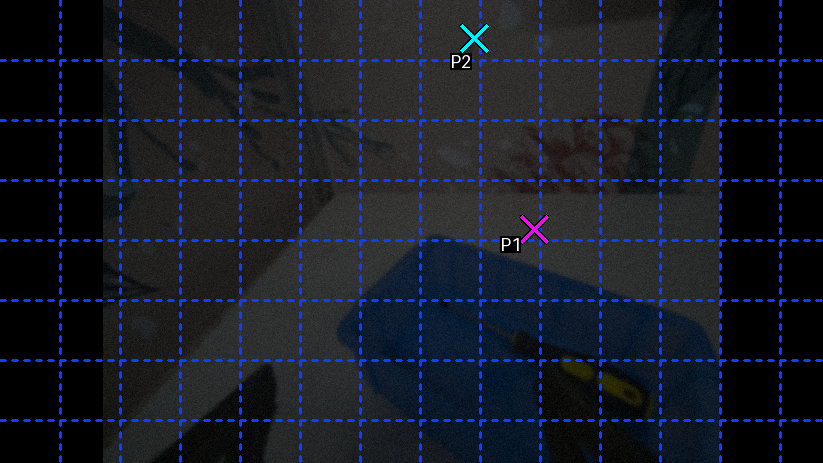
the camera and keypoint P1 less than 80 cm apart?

Yes

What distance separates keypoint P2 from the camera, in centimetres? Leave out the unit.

38.7

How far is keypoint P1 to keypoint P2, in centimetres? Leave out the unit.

28.0

